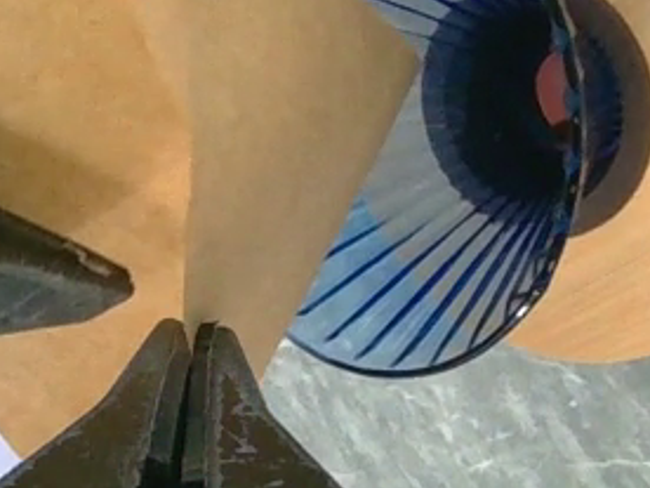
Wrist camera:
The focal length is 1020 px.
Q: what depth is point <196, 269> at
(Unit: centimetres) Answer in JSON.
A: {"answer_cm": 14.9}
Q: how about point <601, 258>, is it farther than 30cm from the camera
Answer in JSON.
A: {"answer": false}
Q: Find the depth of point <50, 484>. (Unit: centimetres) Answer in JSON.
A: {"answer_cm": 8.4}
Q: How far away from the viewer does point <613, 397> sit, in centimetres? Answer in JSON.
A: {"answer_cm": 41.7}
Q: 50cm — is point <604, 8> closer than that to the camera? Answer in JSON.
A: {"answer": true}
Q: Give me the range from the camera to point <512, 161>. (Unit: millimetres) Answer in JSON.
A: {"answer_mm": 242}
